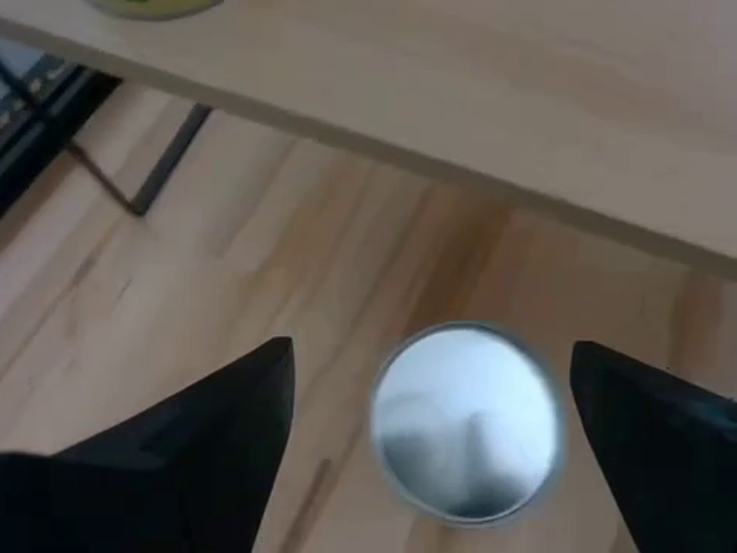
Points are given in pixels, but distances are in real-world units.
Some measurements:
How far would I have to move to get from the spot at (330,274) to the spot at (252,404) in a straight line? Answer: 8.4 in
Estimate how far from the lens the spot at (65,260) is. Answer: 11.9 in
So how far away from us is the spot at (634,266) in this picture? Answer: 11.2 in
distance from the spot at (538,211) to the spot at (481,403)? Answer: 2.7 in
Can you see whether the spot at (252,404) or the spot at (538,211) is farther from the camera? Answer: the spot at (538,211)
